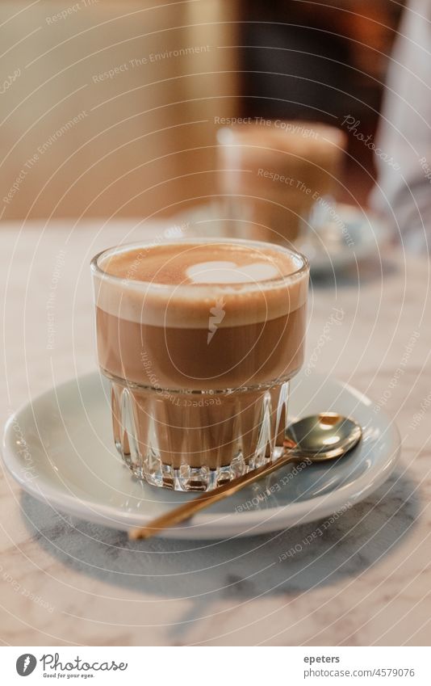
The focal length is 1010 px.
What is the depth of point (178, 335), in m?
0.370
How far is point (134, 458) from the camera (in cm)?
40.7
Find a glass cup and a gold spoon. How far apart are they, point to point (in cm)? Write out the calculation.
Glass cup: at (198, 367), depth ≈ 37.2 cm
Gold spoon: at (297, 449), depth ≈ 39.4 cm
Difference in the image plane ≈ 5.0 cm
Depth difference = 39.4 - 37.2 = 2.2 cm
Distance = √(difference in the image plane² + depth difference²) = √(5.0² + 2.2²) = 5.5 cm
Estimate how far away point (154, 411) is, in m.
0.400
